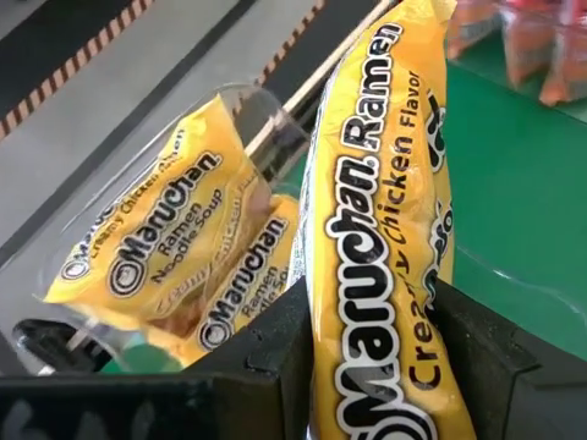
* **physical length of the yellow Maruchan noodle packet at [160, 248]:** 13.4 centimeters
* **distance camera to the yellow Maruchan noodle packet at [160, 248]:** 23.0 centimeters
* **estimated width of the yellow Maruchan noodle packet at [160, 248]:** 7.8 centimeters
